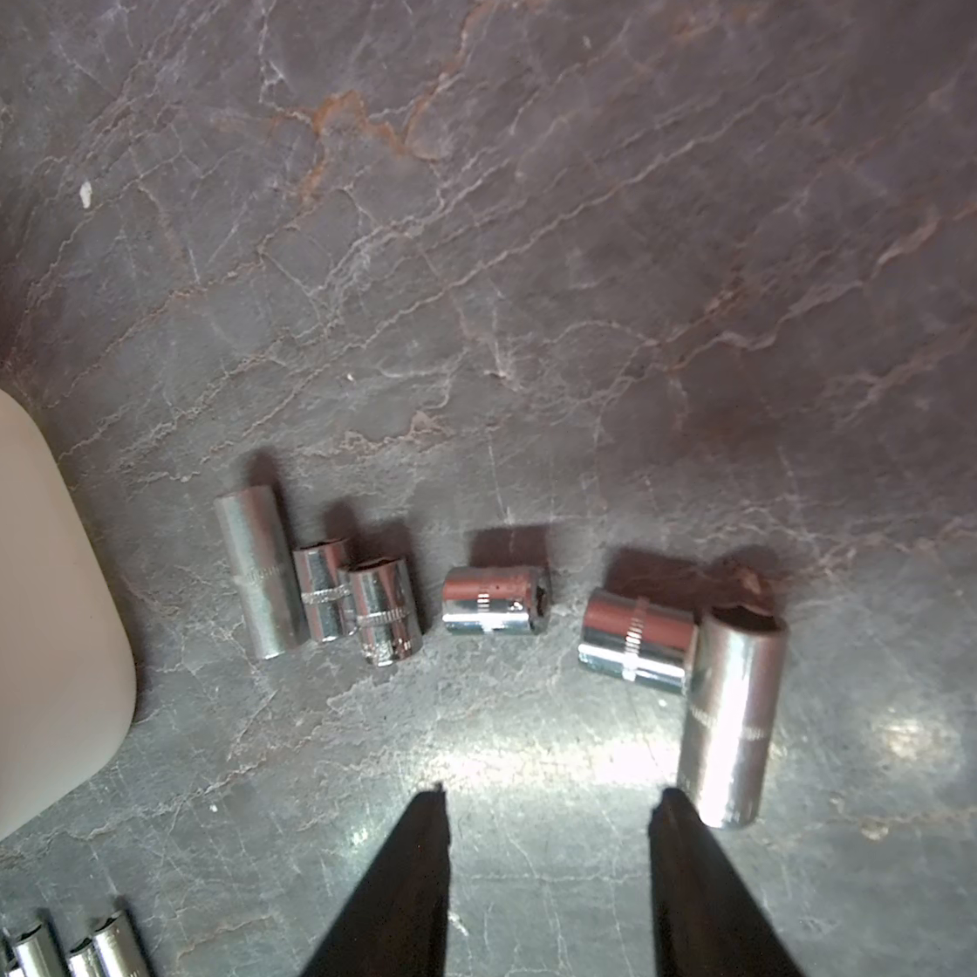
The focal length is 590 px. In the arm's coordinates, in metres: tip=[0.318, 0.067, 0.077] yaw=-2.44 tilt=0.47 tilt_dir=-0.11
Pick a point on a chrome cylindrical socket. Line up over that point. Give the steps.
Chrome cylindrical socket: at (722, 745)
Spot straight below the gripper: (626, 665)
Gap right in the image ≈ 0.026 m
Gap up in the image ≈ -0.008 m
Image right, in the arm's axes = (cos(yaw), sin(yaw)) = (cos(-2.44), sin(-2.44)) = (-0.764, -0.645)
Image up, in the arm's axes = (-sin(yaw), cos(yaw)) = (0.645, -0.764)
Move = gap right * image right + gap up * image up = 0.026 * (-0.764, -0.645) + (-0.008) * (0.645, -0.764) = (-0.025, -0.011) m
Target = tip + move = (0.318, 0.067) + (-0.025, -0.011) = (0.293, 0.056) m
Length of the move = sqrt((-0.025)^2 + (-0.011)^2) = 0.027 m
Lined up before the move (within 0.02 m)? 0.027 >= 0.02, so no
